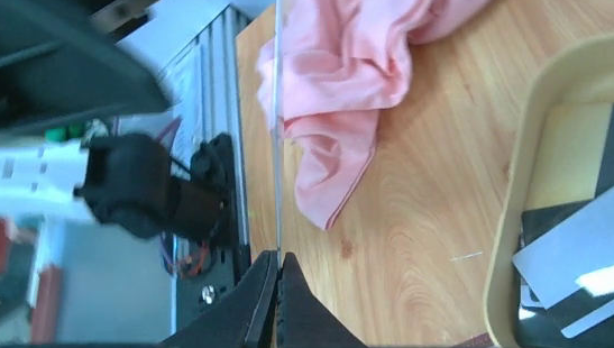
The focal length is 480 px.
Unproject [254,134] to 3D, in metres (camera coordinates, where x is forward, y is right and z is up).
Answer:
(0.541, -0.059, 0.044)

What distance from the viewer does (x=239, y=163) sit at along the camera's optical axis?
0.543 metres

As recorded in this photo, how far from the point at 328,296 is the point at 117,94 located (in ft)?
0.977

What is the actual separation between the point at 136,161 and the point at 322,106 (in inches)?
7.16

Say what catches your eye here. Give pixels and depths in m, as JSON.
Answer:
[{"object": "pink cloth", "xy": [366, 44], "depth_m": 0.398}]

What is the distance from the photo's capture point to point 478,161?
0.344 meters

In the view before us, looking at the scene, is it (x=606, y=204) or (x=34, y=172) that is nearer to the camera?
(x=606, y=204)

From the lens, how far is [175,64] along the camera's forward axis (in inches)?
29.02

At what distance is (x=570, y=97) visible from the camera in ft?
0.995

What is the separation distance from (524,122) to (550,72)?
0.104ft

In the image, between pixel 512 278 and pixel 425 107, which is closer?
pixel 512 278

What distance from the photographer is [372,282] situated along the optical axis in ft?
1.216

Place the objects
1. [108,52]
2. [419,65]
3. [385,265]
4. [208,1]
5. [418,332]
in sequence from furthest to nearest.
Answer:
[208,1] > [419,65] > [385,265] > [418,332] > [108,52]

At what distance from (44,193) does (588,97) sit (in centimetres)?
42.0

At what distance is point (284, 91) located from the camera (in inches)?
14.87

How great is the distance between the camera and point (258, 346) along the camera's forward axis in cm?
7.4

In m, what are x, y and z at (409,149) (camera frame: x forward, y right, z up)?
(0.388, 0.081, 0.019)

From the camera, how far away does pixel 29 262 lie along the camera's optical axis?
9.580 feet
